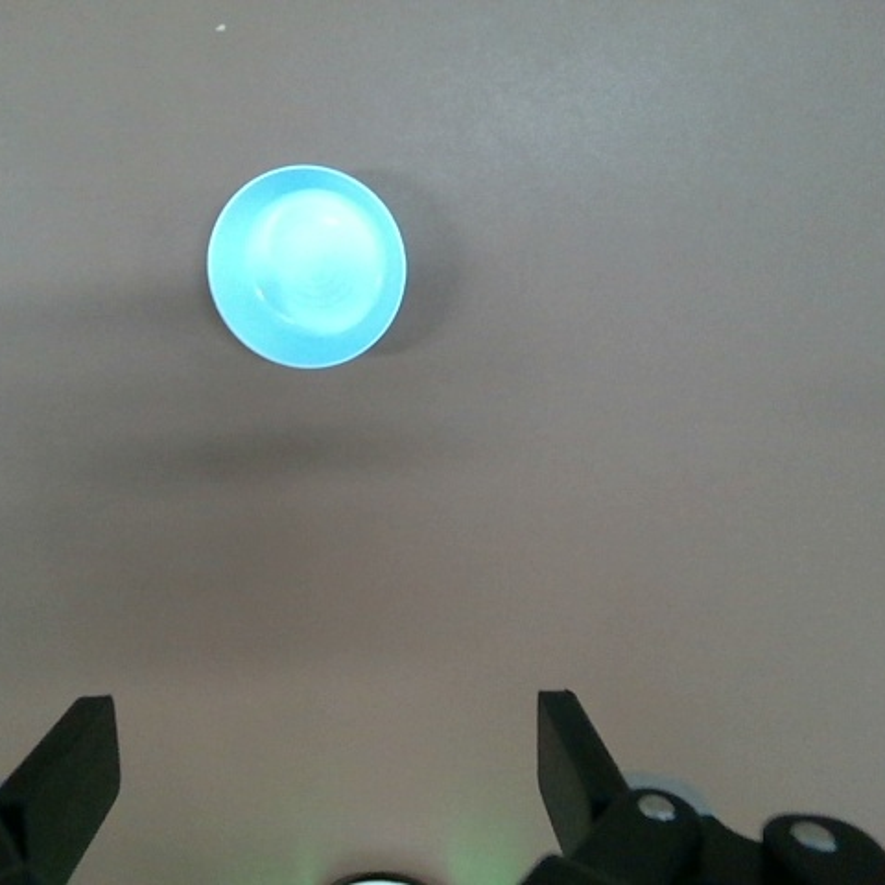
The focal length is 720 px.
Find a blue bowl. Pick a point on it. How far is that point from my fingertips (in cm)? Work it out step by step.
Where the fingertips would meet: pixel (328, 705), depth ≈ 16.4 cm
Blue bowl: pixel (306, 268), depth ≈ 46.8 cm
Ahead = object depth - fingertip depth = 46.8 - 16.4 = 30.4 cm
Right of the fingertips ≈ -3.4 cm
Down from the fingertips ≈ -17.6 cm
Total distance = sqrt(ahead^2 + right^2 + down^2) = sqrt(30.4^2 + (-3.4)^2 + (-17.6)^2) = 35.3 cm
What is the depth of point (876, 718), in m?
0.56
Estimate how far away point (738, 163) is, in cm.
43.0
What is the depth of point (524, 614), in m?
0.55
